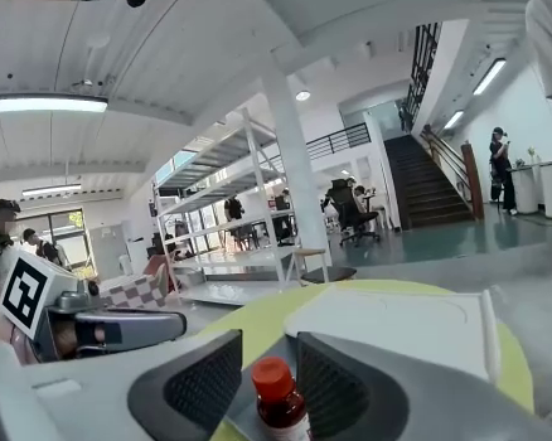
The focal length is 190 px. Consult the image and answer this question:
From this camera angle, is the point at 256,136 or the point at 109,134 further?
the point at 109,134

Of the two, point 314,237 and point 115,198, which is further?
point 115,198

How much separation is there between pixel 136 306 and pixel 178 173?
5.655 feet

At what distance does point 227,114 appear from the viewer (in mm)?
2535

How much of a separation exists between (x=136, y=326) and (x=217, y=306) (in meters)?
2.476

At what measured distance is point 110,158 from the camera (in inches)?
116.01

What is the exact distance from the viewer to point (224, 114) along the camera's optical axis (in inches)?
99.11

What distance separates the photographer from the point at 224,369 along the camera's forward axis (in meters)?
0.078

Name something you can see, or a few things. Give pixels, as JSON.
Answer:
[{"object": "bottle", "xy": [279, 407]}]

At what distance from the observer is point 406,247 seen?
6.641 ft

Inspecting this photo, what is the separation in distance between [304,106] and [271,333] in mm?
8152

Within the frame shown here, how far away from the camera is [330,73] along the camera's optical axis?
5.898 metres

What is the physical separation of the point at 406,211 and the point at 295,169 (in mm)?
2341

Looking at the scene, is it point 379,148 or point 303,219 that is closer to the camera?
point 303,219

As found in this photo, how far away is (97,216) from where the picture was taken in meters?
3.871

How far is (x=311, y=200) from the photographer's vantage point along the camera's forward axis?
6.202ft

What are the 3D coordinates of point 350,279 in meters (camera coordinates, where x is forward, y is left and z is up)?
(1.396, -0.591, -0.452)

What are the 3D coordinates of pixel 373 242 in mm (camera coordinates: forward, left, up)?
(2679, -1468, -312)
